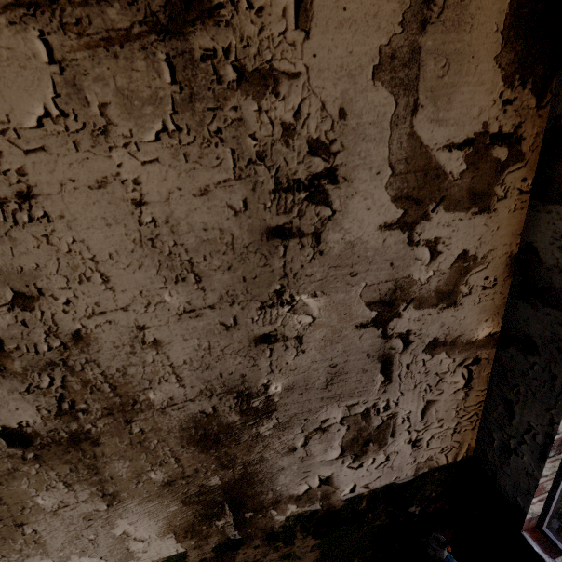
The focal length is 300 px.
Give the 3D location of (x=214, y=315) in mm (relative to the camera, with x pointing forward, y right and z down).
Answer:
(1363, -304, 162)

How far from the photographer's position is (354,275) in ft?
4.81

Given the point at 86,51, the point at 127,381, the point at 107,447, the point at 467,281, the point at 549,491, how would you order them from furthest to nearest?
the point at 549,491 > the point at 467,281 > the point at 107,447 > the point at 127,381 > the point at 86,51

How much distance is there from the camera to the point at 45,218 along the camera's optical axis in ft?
3.56

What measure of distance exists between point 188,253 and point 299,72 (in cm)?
81

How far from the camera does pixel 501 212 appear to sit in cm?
154

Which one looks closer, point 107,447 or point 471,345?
point 107,447

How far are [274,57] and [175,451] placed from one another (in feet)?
6.09

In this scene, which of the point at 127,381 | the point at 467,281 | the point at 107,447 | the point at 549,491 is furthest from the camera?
the point at 549,491

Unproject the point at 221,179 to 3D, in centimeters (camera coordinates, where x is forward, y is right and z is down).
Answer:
(118, -23, -40)

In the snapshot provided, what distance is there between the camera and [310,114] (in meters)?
1.17

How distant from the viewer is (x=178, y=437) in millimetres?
1548

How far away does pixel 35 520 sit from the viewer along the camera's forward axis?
4.97 ft

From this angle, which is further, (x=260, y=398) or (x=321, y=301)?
(x=260, y=398)

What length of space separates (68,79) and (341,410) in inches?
75.8

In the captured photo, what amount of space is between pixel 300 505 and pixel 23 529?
1532mm

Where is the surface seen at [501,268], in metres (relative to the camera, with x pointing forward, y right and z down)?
(1.67, 1.26, -0.07)

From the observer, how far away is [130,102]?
1029 millimetres

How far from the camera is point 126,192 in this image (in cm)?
112

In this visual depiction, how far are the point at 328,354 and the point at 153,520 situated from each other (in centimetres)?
141

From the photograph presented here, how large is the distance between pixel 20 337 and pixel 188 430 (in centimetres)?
86

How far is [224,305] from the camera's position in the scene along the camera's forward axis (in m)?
1.36

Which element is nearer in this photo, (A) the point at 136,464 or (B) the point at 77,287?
(B) the point at 77,287
